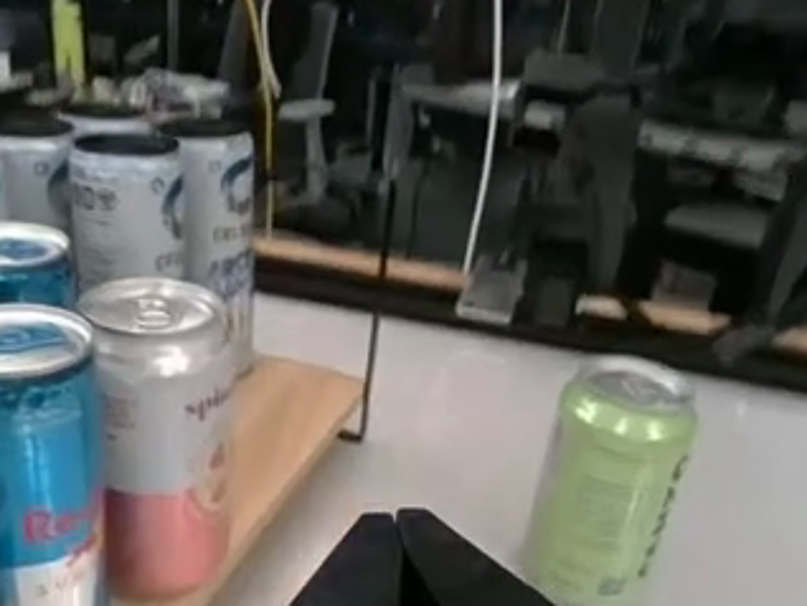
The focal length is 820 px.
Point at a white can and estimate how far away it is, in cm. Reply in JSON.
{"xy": [125, 166], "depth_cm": 39.2}
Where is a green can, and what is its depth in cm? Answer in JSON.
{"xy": [625, 417], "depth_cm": 37.8}
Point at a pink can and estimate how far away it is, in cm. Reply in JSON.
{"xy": [158, 318], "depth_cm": 30.4}
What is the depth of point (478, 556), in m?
0.090
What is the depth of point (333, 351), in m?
0.686
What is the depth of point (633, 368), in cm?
40.9
